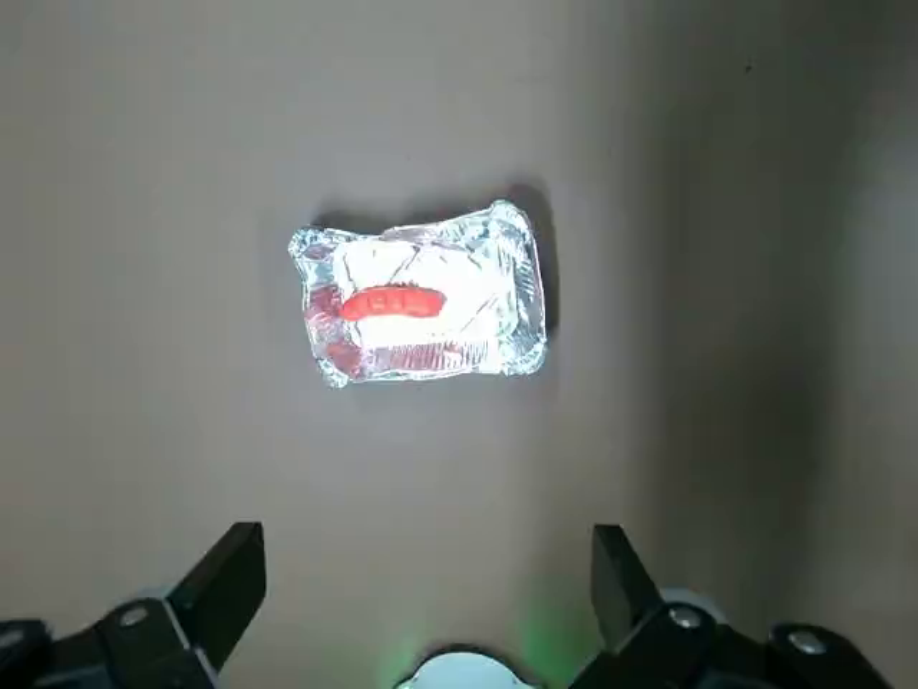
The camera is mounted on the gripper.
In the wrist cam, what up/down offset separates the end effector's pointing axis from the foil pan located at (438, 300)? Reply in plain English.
51 mm up in the wrist view.

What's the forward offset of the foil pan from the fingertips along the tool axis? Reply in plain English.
The foil pan is 391 mm ahead.

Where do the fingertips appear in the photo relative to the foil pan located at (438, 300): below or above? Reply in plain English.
In the photo, the fingertips are below the foil pan located at (438, 300).

